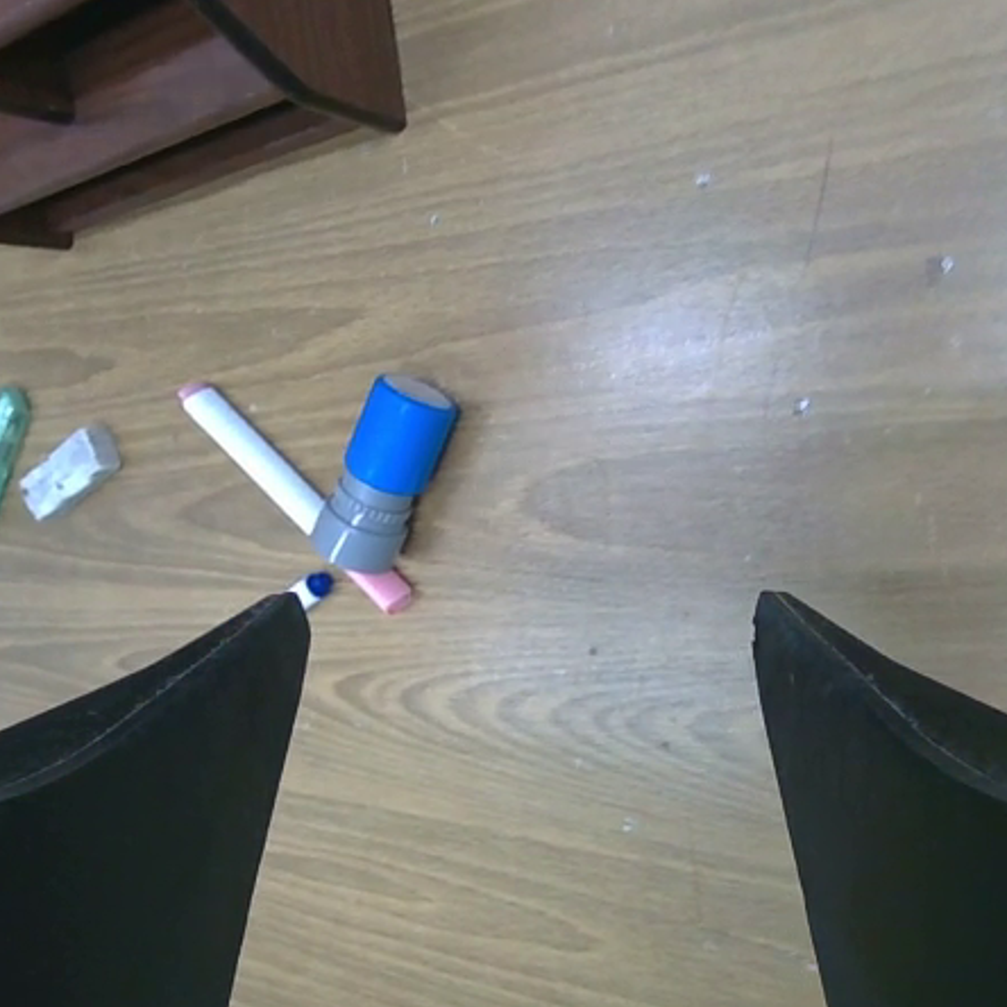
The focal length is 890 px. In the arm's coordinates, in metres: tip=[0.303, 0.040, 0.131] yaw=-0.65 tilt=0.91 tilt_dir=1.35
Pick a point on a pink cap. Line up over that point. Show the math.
Pink cap: at (386, 588)
Going straight down, the gripper lands at: (740, 537)
Gap right in the picture ≈ -0.119 m
Gap up in the picture ≈ -0.022 m
Picture right, in the arm's axes = (cos(yaw), sin(yaw)) = (cos(-0.65), sin(-0.65)) = (0.796, -0.605)
Picture up, in the arm's axes = (-sin(yaw), cos(yaw)) = (0.605, 0.796)
Move = gap right · picture right + gap up · picture up = -0.119 · (0.796, -0.605) + (-0.022) · (0.605, 0.796) = (-0.108, 0.054) m
Goal = tip + move = (0.303, 0.040) + (-0.108, 0.054) = (0.195, 0.094) m
Length of the move = √((-0.108)² + 0.054²) = 0.121 m
Already lined up (within 0.02 m)? 0.121 ≥ 0.02, so no
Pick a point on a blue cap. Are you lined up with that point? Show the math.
Blue cap: at (407, 418)
Going straight down, the gripper lands at: (740, 537)
Gap right in the picture ≈ -0.096 m
Gap up in the picture ≈ 0.035 m
Picture right, in the arm's axes = (cos(yaw), sin(yaw)) = (cos(-0.65), sin(-0.65)) = (0.796, -0.605)
Picture up, in the arm's axes = (-sin(yaw), cos(yaw)) = (0.605, 0.796)
Move = gap right · picture right + gap up · picture up = -0.096 · (0.796, -0.605) + 0.035 · (0.605, 0.796) = (-0.055, 0.086) m
Goal = tip + move = (0.303, 0.040) + (-0.055, 0.086) = (0.248, 0.126) m
Length of the move = √((-0.055)² + 0.086²) = 0.102 m
Lined up (within 0.02 m)? 0.102 ≥ 0.02, so no
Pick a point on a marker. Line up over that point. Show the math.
Marker: at (209, 411)
Going straight down, the gripper lands at: (740, 537)
Gap right in the picture ≈ -0.200 m
Gap up in the picture ≈ 0.040 m
Picture right, in the arm's axes = (cos(yaw), sin(yaw)) = (cos(-0.65), sin(-0.65)) = (0.796, -0.605)
Picture up, in the arm's axes = (-sin(yaw), cos(yaw)) = (0.605, 0.796)
Move = gap right · picture right + gap up · picture up = -0.200 · (0.796, -0.605) + 0.040 · (0.605, 0.796) = (-0.135, 0.153) m
Goal = tip + move = (0.303, 0.040) + (-0.135, 0.153) = (0.168, 0.193) m
Length of the move = √((-0.135)² + 0.153²) = 0.204 m
Already lined up (within 0.02 m)? 0.204 ≥ 0.02, so no
